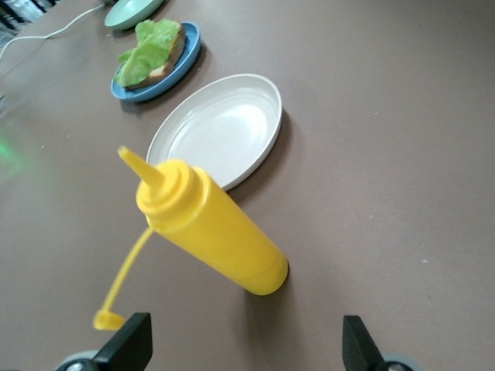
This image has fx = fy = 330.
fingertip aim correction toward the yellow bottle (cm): left 3.7, then up 5.4
